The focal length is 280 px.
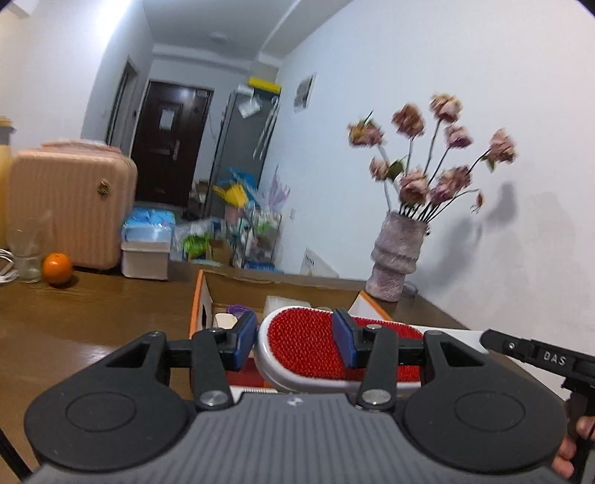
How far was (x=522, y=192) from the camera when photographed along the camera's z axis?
556mm

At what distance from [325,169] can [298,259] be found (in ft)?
2.046

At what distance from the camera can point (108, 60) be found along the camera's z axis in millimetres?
1824

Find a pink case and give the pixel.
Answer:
(71, 209)

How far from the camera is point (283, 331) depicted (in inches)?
5.51

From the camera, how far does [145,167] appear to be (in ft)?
13.345

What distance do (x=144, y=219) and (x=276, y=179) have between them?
2.155 meters

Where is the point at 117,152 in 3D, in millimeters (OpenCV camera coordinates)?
(-377, -202, 470)

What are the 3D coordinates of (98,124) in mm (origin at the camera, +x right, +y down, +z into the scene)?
(-2180, -1356, 2257)

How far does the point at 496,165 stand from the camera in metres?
0.636

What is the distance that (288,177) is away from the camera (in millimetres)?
2290

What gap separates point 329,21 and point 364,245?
2155 mm

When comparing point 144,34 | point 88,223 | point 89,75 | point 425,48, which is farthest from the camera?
point 144,34

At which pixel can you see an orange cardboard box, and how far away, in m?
(199, 298), 0.388 m

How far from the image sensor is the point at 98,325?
1.106ft

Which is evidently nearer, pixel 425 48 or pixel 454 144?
pixel 454 144

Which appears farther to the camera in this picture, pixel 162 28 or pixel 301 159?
pixel 162 28

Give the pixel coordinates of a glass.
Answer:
(26, 253)

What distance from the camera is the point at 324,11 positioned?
1.817m

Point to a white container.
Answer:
[277,303]

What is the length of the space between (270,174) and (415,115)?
2.350 meters
